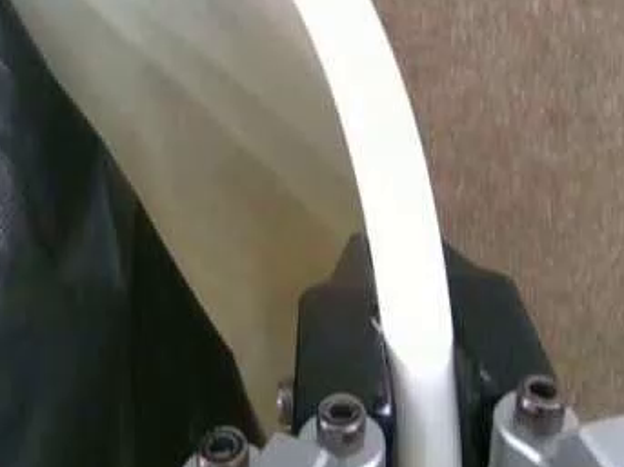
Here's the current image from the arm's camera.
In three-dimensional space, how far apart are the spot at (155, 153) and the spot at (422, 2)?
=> 11.7 inches.
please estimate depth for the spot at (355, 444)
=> 3.3 inches.
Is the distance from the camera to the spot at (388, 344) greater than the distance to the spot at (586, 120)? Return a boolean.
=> False
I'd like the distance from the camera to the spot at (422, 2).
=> 17.3 inches.
